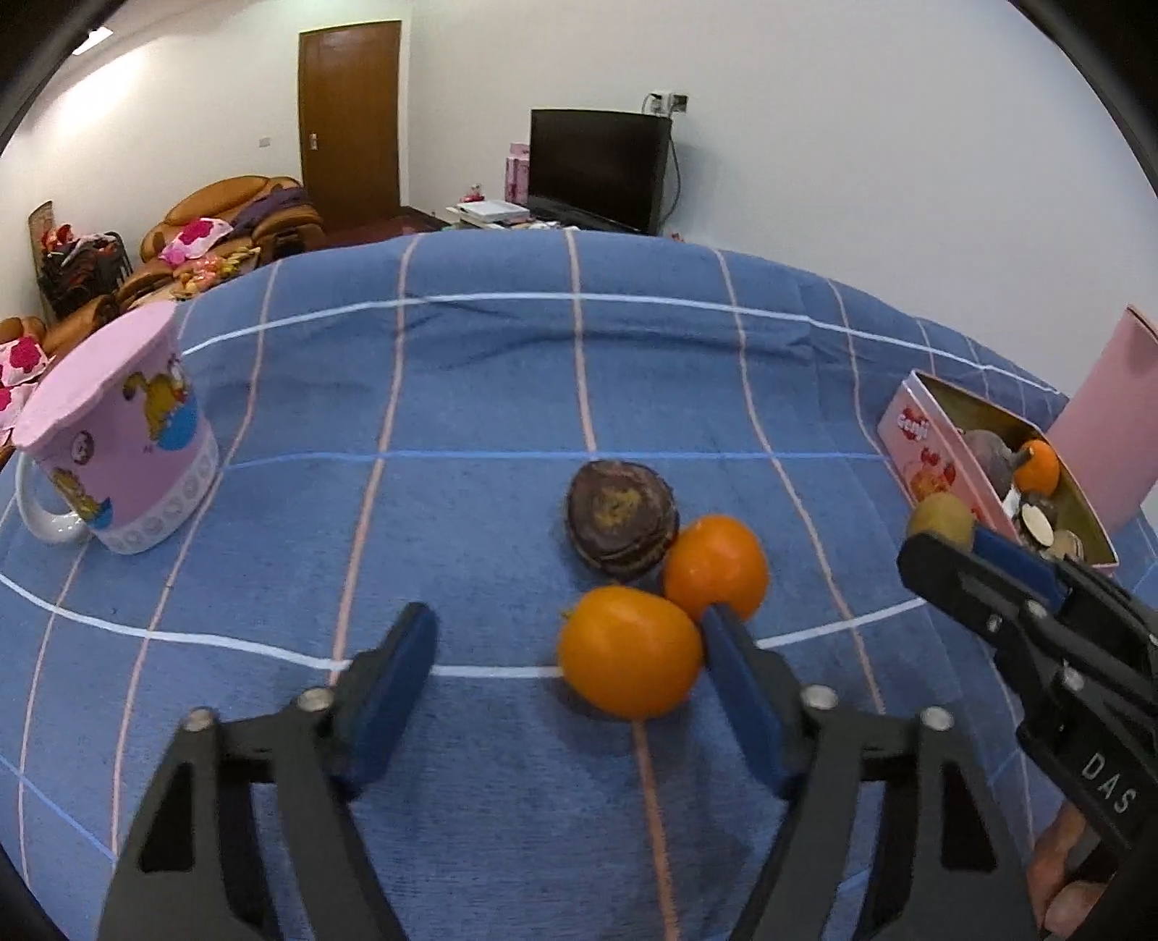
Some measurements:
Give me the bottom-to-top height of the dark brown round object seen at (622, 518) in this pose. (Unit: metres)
0.023 m
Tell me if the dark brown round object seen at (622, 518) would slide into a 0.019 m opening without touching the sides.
nope
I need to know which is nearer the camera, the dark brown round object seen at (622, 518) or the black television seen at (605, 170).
the dark brown round object
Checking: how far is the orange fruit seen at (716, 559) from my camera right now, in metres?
0.126 m
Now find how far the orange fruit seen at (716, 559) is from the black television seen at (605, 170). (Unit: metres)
1.658 m
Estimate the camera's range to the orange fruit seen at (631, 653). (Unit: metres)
0.103 m
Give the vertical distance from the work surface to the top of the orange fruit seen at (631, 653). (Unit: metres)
0.028 m
